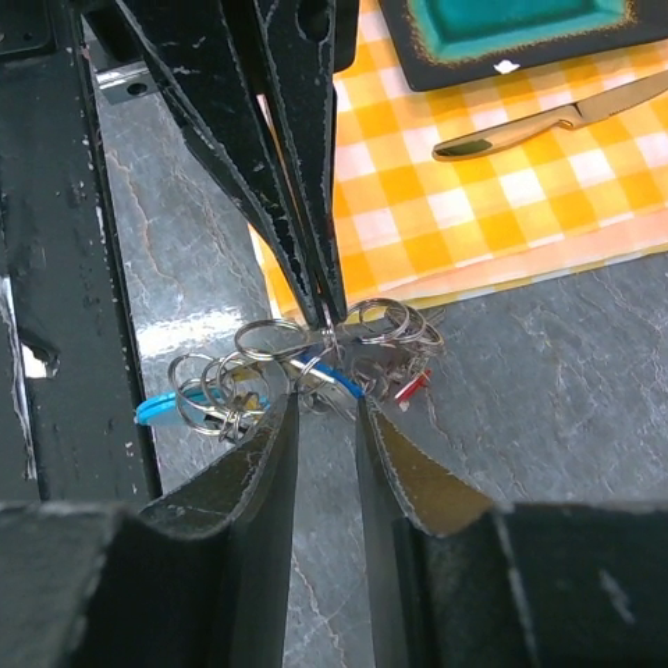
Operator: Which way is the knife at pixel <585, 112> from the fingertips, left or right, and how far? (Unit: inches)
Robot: 7.1 in to the right
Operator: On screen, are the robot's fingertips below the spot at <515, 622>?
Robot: no
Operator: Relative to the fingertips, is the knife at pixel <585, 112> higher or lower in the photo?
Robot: higher
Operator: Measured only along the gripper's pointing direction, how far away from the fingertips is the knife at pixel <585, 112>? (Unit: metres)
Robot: 0.285 m
